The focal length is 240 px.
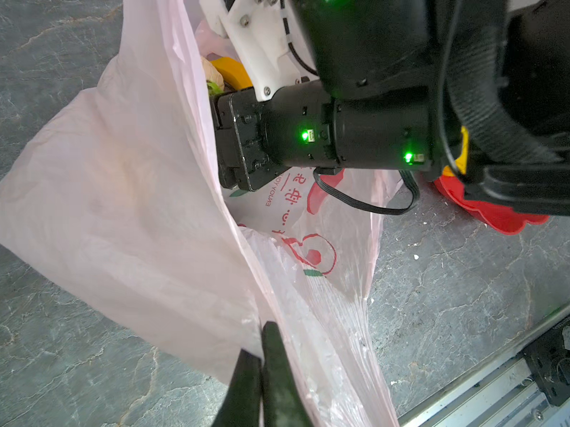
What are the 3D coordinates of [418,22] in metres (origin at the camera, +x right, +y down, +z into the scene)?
(0.048, -0.064, 0.088)

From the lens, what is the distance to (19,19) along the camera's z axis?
27.1 centimetres

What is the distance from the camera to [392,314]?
0.34 metres

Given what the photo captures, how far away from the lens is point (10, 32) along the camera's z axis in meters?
0.27

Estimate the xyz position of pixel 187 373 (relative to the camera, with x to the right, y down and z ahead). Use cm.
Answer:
(-10.4, 15.8, 25.3)

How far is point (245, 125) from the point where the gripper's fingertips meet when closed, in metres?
0.12

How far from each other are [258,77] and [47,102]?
29.4 centimetres

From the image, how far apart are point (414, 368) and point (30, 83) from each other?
0.59 metres

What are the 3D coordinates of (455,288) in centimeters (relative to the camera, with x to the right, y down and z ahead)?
(25.0, 10.3, 38.6)

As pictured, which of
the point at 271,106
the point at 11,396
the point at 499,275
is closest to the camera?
the point at 271,106

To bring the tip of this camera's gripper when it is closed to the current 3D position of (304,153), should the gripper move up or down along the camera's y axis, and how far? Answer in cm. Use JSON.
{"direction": "up", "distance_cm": 8.5}

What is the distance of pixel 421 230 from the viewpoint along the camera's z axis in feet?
1.29

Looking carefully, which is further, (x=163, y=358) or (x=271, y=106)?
(x=163, y=358)

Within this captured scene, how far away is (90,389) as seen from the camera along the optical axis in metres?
0.22

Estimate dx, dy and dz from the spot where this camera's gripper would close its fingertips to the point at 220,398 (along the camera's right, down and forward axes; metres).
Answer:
(-0.060, 0.138, 0.162)

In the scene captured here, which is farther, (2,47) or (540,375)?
(540,375)

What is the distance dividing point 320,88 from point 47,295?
31.6 centimetres

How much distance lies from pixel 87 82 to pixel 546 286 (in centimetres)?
75.8

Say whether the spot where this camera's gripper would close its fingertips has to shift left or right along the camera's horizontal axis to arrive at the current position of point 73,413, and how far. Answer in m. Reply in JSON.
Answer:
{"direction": "left", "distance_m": 0.191}

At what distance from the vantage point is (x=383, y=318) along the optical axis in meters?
0.34

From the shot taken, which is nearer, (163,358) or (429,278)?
(163,358)

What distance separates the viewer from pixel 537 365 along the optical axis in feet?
1.27

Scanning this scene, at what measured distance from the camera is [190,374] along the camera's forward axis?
0.25m

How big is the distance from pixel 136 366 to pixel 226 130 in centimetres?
24.4

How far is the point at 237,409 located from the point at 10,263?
313 mm

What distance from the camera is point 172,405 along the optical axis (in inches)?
9.59

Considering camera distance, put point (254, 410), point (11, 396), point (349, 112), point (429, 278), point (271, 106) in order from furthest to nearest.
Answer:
point (429, 278), point (11, 396), point (271, 106), point (349, 112), point (254, 410)
